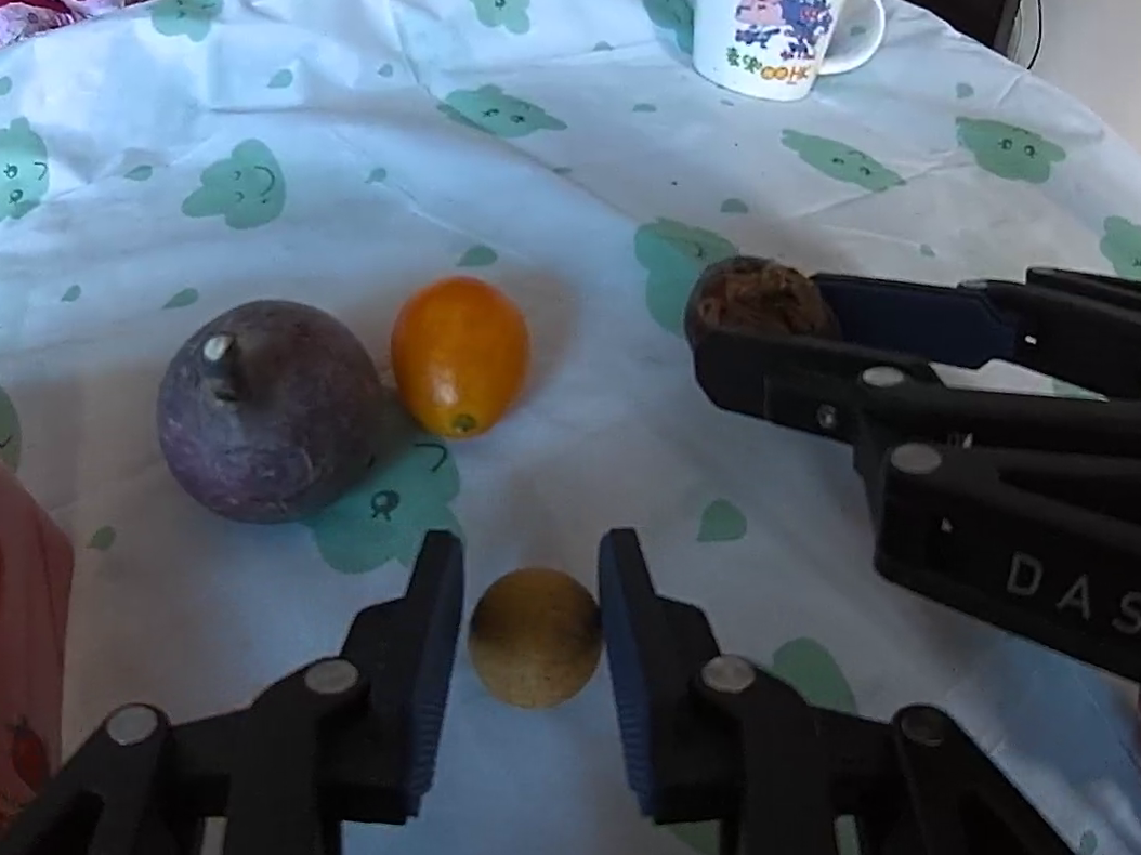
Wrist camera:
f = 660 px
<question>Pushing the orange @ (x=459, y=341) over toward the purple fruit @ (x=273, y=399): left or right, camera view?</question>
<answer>left</answer>
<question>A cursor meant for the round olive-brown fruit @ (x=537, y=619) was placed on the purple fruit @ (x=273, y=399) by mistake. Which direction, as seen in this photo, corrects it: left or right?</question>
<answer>right</answer>
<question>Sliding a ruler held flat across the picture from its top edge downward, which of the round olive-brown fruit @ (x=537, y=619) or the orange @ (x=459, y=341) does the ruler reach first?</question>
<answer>the orange</answer>
